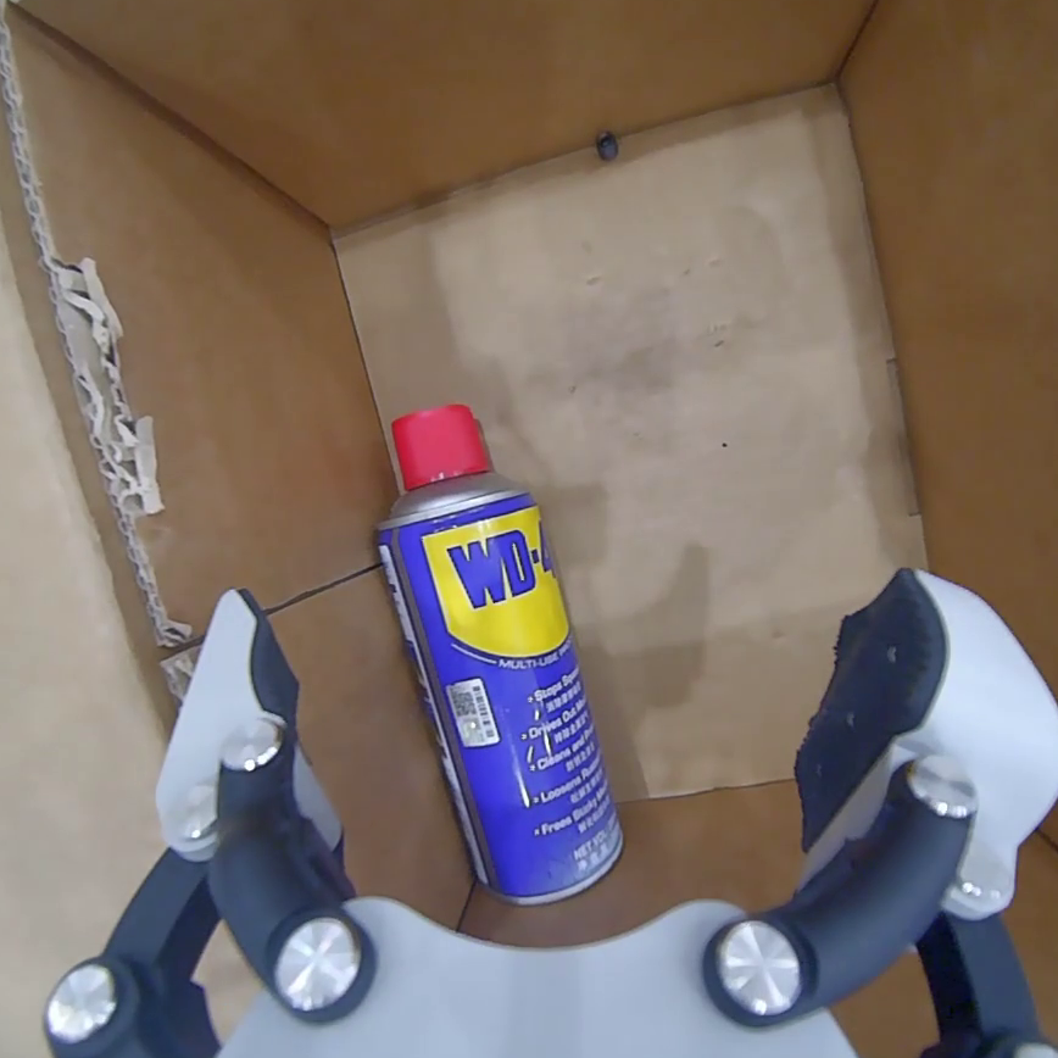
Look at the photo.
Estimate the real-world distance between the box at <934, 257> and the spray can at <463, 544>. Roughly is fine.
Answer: That's roughly 19 cm.
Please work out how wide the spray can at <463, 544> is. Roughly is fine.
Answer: About 6 cm, judging by the image.
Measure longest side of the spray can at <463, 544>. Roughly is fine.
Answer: Roughly 19 cm at its longest.
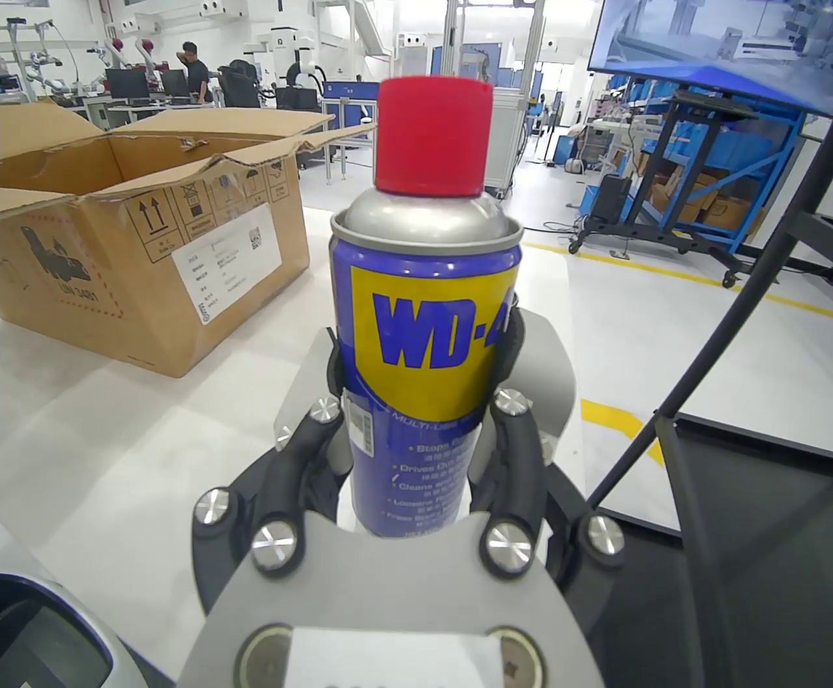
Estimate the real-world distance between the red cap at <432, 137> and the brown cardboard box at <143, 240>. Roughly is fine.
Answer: That's roughly 24 cm.
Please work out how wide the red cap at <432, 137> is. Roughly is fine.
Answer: About 3 cm, judging by the image.
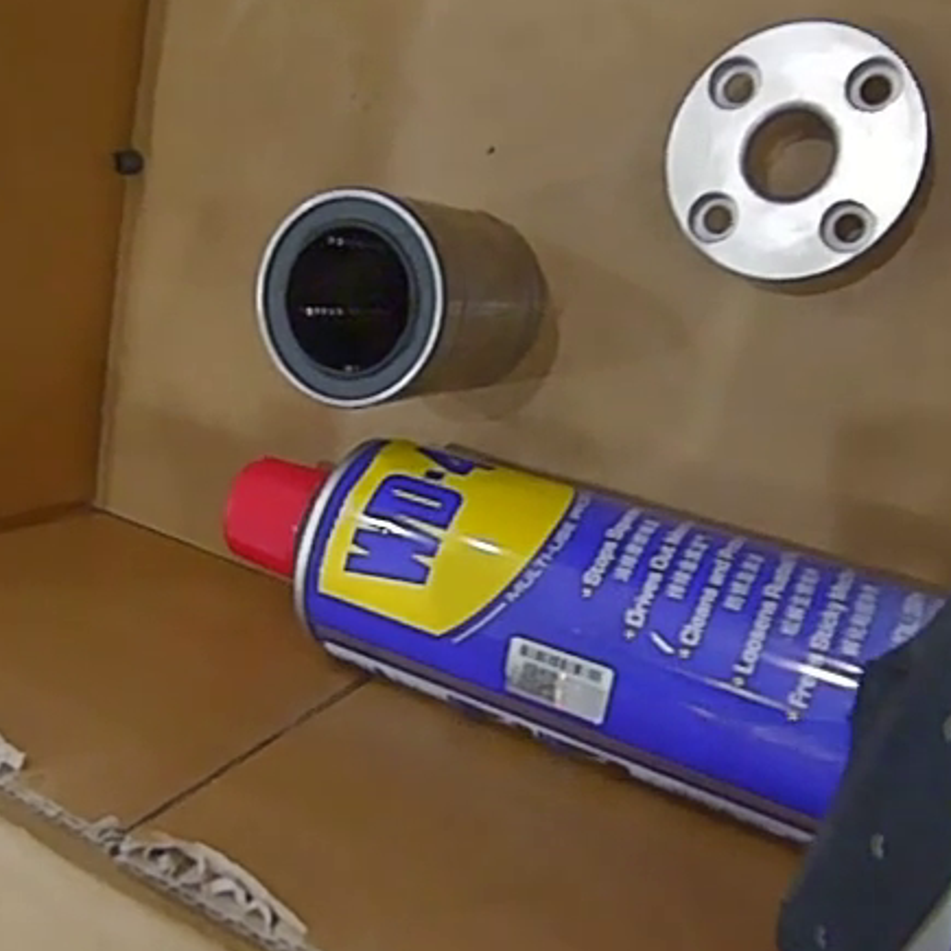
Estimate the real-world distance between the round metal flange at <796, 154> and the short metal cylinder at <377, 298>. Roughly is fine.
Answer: That's roughly 11 cm.
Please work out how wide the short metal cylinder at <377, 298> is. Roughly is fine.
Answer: About 5 cm, judging by the image.
